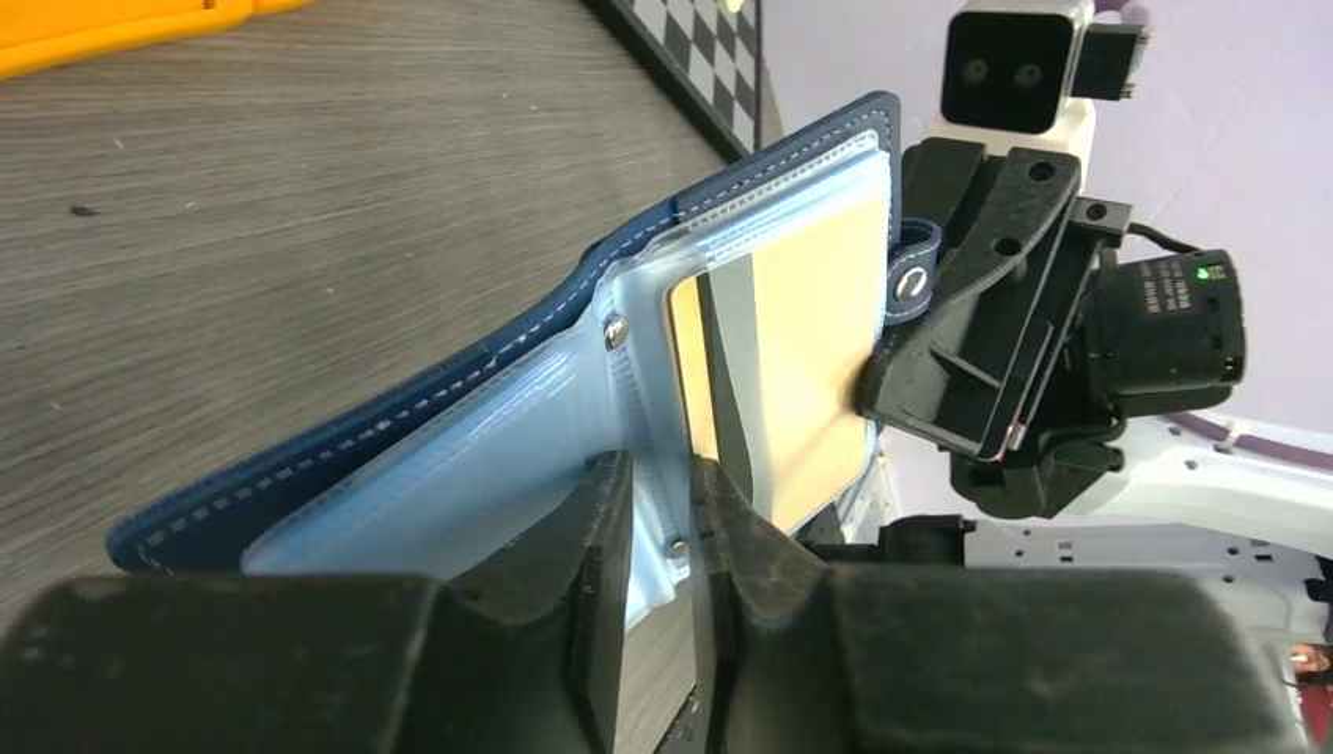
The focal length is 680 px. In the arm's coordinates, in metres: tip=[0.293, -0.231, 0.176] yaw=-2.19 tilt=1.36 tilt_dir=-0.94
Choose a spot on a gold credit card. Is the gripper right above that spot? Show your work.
Gold credit card: at (775, 318)
Going straight down, the gripper lands at: (651, 462)
Offset right in the image ~ -0.002 m
Offset up in the image ~ 0.025 m
Image right, in the arm's axes = (cos(yaw), sin(yaw)) = (cos(-2.19), sin(-2.19)) = (-0.580, -0.814)
Image up, in the arm's axes = (-sin(yaw), cos(yaw)) = (0.814, -0.580)
Move = offset right * image right + offset up * image up = -0.002 * (-0.580, -0.814) + 0.025 * (0.814, -0.580) = (0.022, -0.013) m
Goal = tip + move = (0.293, -0.231) + (0.022, -0.013) = (0.315, -0.244) m
Distance to move = sqrt(0.022**2 + (-0.013)**2) = 0.026 m
Lined up (within 0.02 m)? 0.026 >= 0.02, so no
